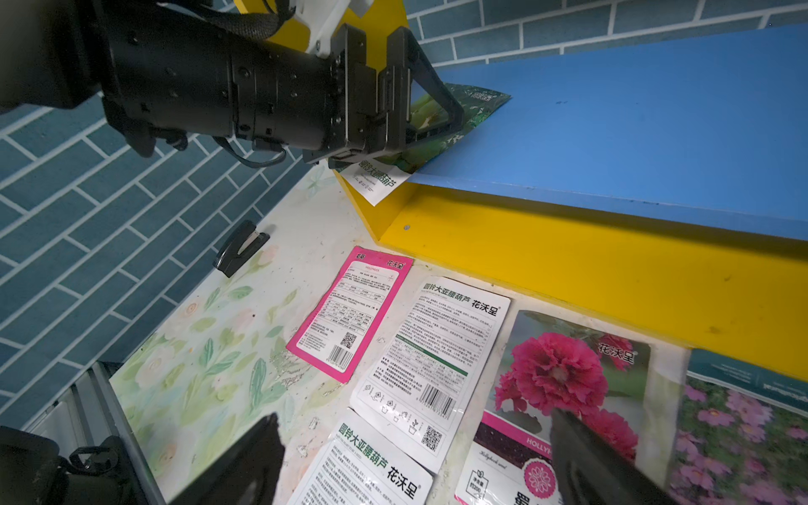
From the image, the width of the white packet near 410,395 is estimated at 10 centimetres.
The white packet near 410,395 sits 29 centimetres from the camera.
